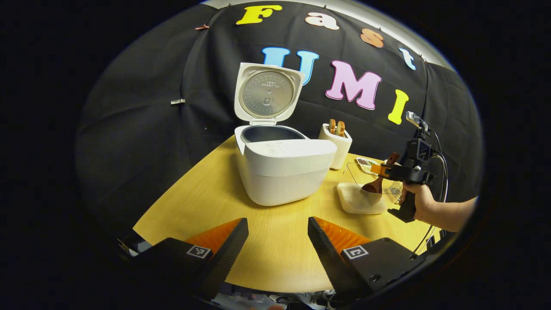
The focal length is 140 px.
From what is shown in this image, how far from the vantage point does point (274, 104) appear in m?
0.474

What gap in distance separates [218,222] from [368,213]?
0.430 meters

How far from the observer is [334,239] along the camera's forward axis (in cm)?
9.0

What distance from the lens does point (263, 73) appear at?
1.200ft

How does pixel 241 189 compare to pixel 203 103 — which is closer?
pixel 241 189

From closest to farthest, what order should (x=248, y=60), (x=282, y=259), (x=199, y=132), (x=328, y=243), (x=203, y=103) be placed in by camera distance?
(x=328, y=243) < (x=282, y=259) < (x=248, y=60) < (x=203, y=103) < (x=199, y=132)

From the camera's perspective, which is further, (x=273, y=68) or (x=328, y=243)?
(x=273, y=68)

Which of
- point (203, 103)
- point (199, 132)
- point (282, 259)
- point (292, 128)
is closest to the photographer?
point (282, 259)

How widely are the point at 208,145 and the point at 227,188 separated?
2.034ft

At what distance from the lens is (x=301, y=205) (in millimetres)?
370

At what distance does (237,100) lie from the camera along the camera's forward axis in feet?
1.343

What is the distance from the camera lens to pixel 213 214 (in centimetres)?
29.2

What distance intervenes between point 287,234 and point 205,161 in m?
0.434

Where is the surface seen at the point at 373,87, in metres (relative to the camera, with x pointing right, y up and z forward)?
(0.601, 0.503, 0.585)

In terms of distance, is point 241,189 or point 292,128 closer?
point 241,189

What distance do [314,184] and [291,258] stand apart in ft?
0.704

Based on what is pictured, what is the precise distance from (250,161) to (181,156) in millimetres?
792

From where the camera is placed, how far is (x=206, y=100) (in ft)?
2.329

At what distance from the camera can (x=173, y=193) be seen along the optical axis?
31.5 cm

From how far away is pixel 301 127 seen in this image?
0.781 m

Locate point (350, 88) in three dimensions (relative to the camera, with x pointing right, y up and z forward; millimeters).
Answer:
(432, 467, 628)

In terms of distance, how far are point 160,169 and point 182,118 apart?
1.305ft

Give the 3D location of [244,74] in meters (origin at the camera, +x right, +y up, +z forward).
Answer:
(-0.102, 0.301, 0.351)
